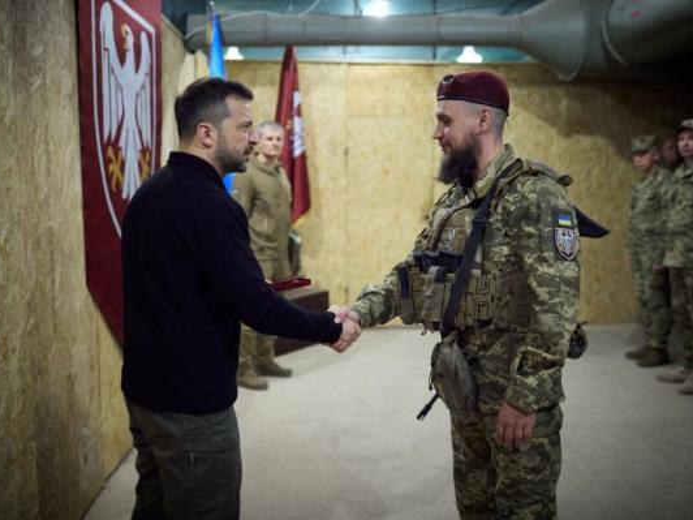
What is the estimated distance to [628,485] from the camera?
3.03 m

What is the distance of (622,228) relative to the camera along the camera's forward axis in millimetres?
6670

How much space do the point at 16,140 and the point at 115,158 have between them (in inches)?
35.2

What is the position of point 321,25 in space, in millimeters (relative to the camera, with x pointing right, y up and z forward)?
(-221, 2029, 5380)

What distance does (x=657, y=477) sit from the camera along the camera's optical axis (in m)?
3.12

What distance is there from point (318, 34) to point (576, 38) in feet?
7.36

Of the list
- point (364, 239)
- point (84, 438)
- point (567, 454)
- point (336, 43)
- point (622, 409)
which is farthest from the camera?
point (364, 239)

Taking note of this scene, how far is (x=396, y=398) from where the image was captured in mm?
4320

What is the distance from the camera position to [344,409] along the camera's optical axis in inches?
161

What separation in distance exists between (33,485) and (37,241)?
0.87m

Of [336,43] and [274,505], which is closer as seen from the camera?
[274,505]

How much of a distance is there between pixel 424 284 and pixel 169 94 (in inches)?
113

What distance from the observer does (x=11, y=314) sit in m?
2.00

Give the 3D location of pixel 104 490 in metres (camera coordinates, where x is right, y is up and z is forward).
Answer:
(-1.16, -1.10, 2.96)

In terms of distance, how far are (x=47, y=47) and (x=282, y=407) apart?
264cm

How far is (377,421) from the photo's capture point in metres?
3.88

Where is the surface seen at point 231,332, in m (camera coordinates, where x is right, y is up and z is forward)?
(-0.33, -0.21, 1.77)

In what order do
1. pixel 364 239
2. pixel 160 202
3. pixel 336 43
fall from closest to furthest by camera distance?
pixel 160 202
pixel 336 43
pixel 364 239

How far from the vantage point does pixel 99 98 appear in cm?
275

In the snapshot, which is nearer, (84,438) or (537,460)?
(537,460)

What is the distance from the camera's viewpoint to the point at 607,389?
4.51 m

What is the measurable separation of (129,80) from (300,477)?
218cm

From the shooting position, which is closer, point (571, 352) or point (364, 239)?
point (571, 352)
